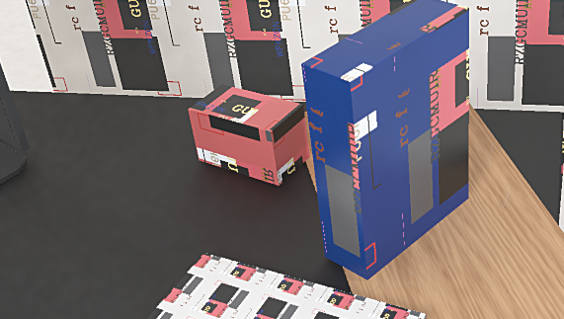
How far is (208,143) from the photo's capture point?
3.340ft

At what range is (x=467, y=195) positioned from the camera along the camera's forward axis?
3.003 feet

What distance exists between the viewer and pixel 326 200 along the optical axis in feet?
2.685

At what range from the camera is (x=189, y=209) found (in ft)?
3.180

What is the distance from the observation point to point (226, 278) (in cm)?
83.8

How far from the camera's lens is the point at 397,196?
81.9 cm

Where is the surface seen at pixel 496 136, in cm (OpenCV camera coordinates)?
(25.5, -2.7, 101.5)

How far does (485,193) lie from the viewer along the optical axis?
36.41 inches

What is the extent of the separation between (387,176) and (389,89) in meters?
0.089

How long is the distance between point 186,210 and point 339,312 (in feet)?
0.860

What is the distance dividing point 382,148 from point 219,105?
288mm

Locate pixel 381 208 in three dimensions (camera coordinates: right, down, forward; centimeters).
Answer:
(9.5, 4.7, 80.7)

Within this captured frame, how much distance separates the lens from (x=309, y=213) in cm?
93.6

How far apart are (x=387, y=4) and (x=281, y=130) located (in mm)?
480

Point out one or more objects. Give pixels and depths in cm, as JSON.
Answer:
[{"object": "box", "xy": [250, 133], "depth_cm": 96.3}]
